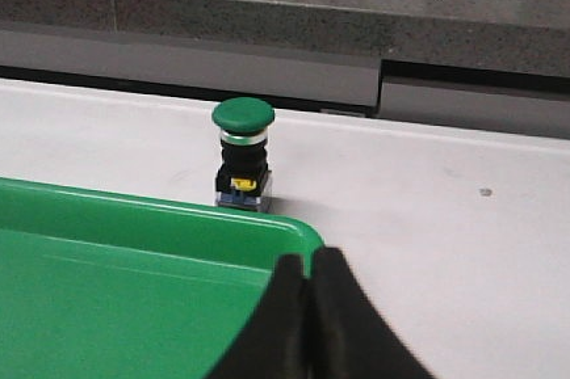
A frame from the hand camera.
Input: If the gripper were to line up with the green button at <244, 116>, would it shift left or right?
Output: Left.
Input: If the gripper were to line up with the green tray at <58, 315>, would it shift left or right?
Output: Left.
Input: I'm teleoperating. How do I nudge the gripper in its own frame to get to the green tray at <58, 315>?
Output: 0.133 meters to the left; 0.144 meters down; 0.187 meters forward.
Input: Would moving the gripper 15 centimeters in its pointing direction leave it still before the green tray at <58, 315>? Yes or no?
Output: Yes.
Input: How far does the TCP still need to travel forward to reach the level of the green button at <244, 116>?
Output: 0.268 meters.
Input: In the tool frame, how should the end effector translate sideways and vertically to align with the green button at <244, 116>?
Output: 0.040 meters to the left; 0.061 meters down.
